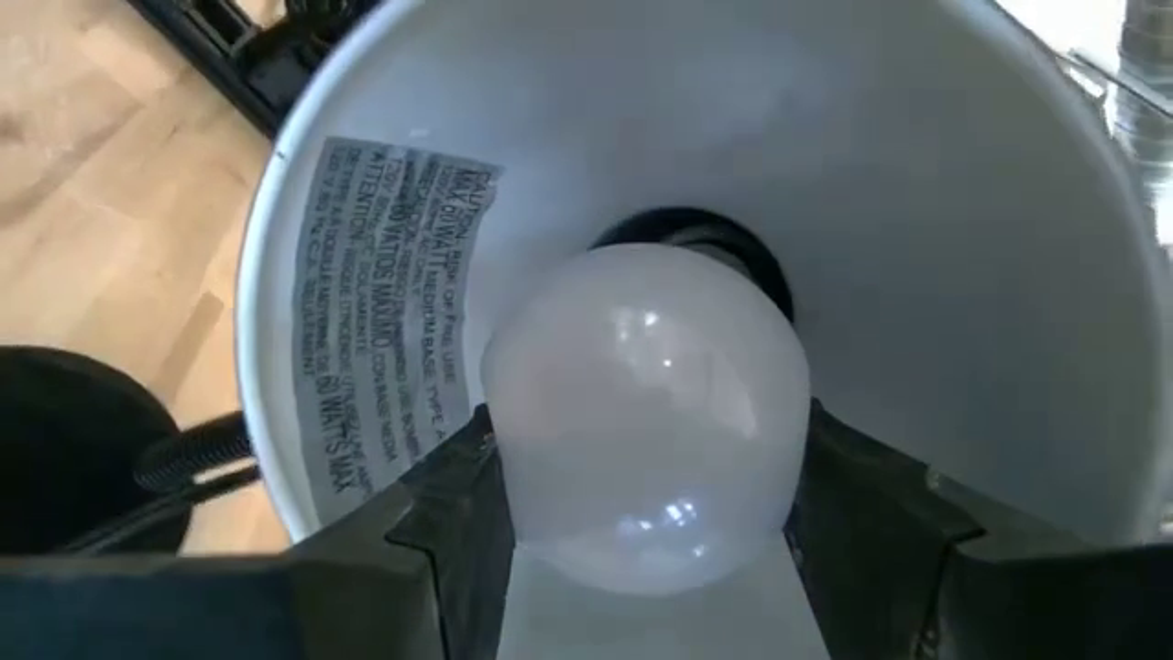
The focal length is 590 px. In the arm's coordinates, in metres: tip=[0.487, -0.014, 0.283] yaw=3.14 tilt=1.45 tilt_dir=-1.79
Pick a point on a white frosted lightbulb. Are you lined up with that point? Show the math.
White frosted lightbulb: at (646, 374)
Where the gripper would land if lowered vertically: (643, 426)
Offset right in the image: about -0.021 m
Offset up in the image: about -0.013 m (measured in the arm's xy plane; from this camera angle, the point appears above the landing spot)
Image right, in the arm's axes = (cos(yaw), sin(yaw)) = (cos(3.14), sin(3.14)) = (-1.000, 0.002)
Image up, in the arm's axes = (-sin(yaw), cos(yaw)) = (-0.002, -1.000)
Move = offset right * image right + offset up * image up = -0.021 * (-1.000, 0.002) + (-0.013) * (-0.002, -1.000) = (0.021, 0.013) m
Goal = tip + move = (0.487, -0.014) + (0.021, 0.013) = (0.508, -0.001) m
Distance to move = sqrt(0.021^2 + 0.013^2) = 0.025 m
Lined up (within 0.02 m)? 0.025 >= 0.02, so no
